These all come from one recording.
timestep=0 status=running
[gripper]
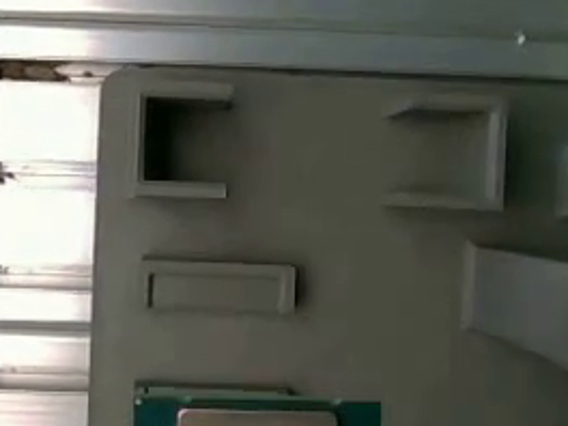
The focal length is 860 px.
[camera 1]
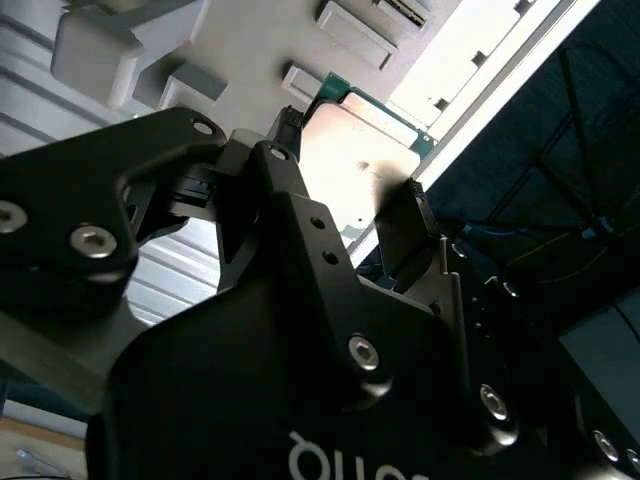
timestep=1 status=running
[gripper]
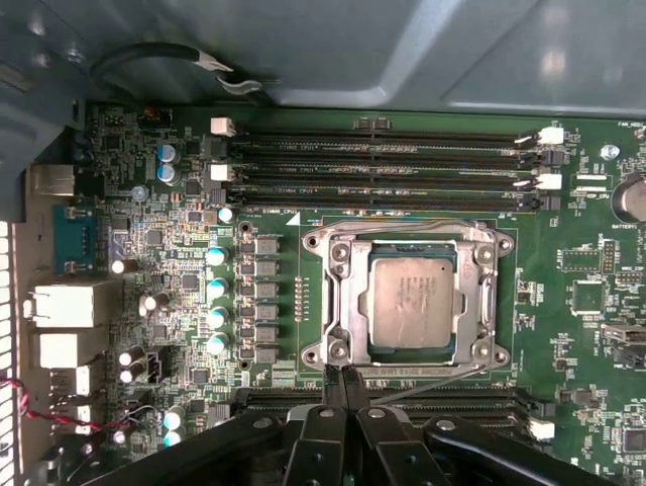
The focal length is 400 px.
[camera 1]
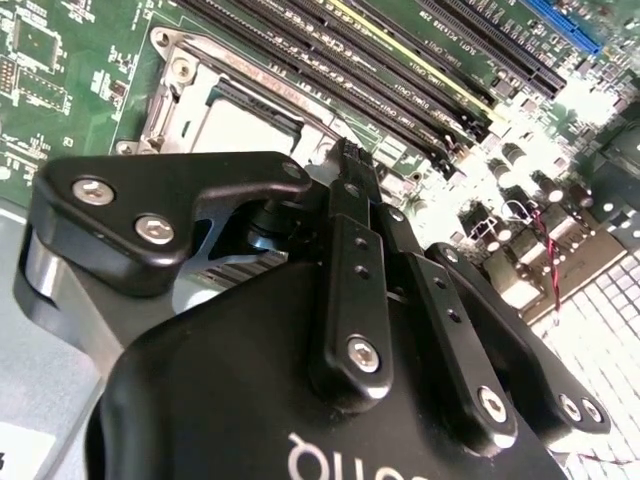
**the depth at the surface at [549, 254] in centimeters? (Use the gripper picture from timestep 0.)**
about 33.9 centimetres

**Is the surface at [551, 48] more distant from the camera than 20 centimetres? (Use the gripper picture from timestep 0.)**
yes

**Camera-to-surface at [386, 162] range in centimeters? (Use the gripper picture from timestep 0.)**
about 32.8 centimetres

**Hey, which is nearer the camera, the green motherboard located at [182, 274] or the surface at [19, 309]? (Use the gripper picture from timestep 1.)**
the surface at [19, 309]

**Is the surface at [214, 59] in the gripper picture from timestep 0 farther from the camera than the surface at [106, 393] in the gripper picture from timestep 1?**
yes

